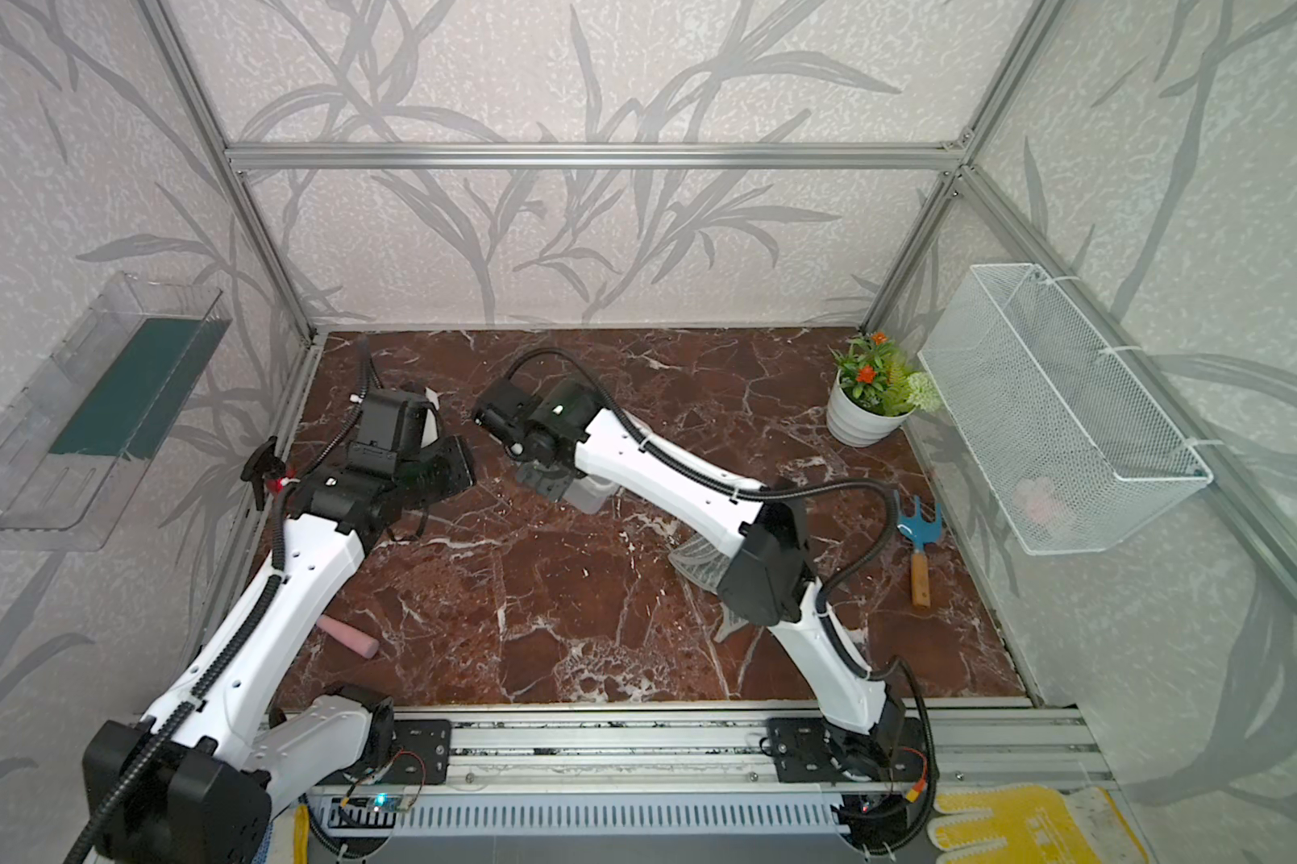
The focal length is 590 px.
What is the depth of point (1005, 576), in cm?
90.8
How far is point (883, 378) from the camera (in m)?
0.941
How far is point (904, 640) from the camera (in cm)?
85.1
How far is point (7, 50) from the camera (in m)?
0.608
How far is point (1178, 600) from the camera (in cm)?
65.5
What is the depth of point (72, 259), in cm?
68.9
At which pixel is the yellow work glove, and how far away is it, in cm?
(1020, 814), 70.6 cm
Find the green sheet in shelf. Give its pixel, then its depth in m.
(140, 405), 0.638 m
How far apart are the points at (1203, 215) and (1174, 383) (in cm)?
18.1
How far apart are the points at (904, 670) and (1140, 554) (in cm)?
30.0
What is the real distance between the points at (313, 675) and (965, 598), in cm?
94.5
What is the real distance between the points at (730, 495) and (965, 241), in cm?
76.5
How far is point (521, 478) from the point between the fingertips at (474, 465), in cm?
7.3
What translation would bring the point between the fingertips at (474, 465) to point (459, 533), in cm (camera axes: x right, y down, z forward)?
-4.8, 13.0, 15.4
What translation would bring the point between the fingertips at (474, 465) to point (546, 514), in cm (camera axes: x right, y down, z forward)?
9.1, 10.5, 17.4
